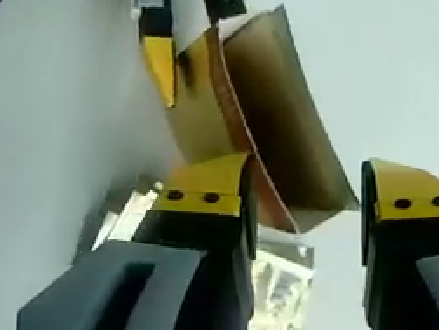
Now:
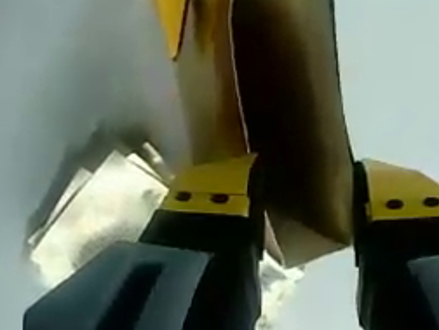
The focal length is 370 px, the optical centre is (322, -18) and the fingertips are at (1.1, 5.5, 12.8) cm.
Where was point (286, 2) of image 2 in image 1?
[253, 46]
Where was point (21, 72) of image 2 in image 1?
[39, 139]
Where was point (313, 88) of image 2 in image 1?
[293, 110]
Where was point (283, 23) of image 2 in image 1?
[253, 63]
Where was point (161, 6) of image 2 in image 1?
[154, 67]
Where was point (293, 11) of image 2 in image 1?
[260, 52]
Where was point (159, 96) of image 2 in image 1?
[163, 140]
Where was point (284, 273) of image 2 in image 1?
[300, 274]
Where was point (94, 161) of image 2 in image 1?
[119, 204]
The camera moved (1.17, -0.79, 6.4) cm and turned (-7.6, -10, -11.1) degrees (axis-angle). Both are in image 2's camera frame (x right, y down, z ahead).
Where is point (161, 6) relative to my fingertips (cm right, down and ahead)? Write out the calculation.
Same point in image 1: (154, 67)
Lens distortion: too large to triangulate
Depth by eye ~ 17.8 cm
Right of the camera ~ -8.3 cm
Down from the camera ~ 1.2 cm
Offset = (right, down, depth) - fingertips = (-8.3, 1.2, 17.8) - (1.1, 5.5, 12.8) = (-9.4, -4.3, 5.0) cm
Is that point where the fingertips would close? no
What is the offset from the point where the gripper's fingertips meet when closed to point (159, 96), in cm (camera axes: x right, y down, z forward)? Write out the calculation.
Same point in image 1: (163, 140)
Lens distortion: too large to triangulate
Depth by eye ~ 23.9 cm
Right of the camera ~ -11.8 cm
Down from the camera ~ 8.2 cm
Offset = (right, down, depth) - fingertips = (-11.8, 8.2, 23.9) - (1.1, 5.5, 12.8) = (-12.9, 2.7, 11.1) cm
Is that point where the fingertips would close? no
